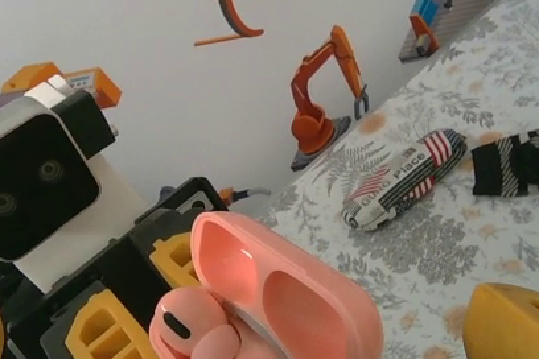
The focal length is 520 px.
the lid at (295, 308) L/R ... Right
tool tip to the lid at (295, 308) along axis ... 12 mm
